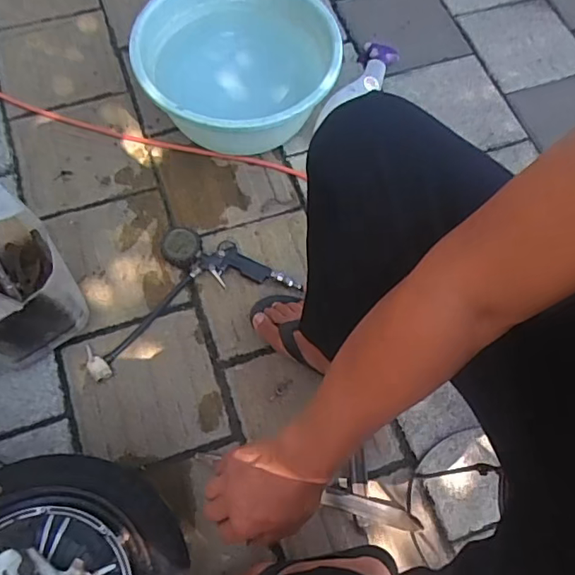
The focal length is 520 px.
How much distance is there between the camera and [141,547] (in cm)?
61.1

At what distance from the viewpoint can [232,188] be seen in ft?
3.257

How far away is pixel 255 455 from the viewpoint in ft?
1.678

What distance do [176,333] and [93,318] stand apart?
0.462 ft

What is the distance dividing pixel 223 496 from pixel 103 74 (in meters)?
0.899

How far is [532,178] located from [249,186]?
0.726 metres

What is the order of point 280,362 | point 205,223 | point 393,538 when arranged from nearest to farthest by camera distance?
point 393,538
point 280,362
point 205,223

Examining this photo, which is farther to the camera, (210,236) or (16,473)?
(210,236)

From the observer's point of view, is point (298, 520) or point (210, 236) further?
point (210, 236)

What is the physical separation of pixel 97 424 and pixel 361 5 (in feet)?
3.302

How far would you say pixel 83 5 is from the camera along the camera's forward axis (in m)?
1.121

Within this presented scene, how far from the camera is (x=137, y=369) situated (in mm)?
860

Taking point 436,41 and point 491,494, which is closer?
point 491,494

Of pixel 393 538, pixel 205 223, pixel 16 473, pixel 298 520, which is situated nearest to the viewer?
pixel 298 520

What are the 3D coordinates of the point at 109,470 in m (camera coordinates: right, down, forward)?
(-0.241, 0.249, 0.692)

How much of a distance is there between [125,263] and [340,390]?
2.022ft

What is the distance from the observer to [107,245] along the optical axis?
3.050 feet

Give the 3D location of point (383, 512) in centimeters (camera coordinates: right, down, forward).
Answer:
(14.7, 34.4, 77.2)

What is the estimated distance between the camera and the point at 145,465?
0.808 metres

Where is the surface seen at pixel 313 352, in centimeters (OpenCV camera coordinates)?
(4.2, 10.5, 81.4)

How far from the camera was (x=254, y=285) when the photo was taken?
914 millimetres

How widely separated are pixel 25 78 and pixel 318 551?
102.5cm

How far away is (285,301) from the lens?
89.3cm
